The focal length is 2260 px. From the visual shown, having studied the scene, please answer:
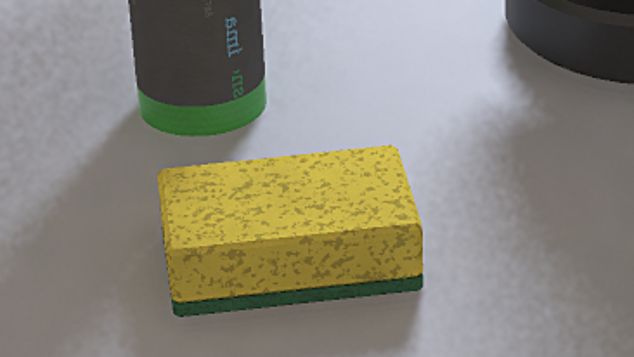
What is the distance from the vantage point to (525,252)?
0.90m

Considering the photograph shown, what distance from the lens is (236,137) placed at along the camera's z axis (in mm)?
991

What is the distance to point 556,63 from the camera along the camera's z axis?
1.03 meters

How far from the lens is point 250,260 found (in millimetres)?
865

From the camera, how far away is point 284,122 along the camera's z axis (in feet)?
3.28

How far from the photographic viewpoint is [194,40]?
96.8cm
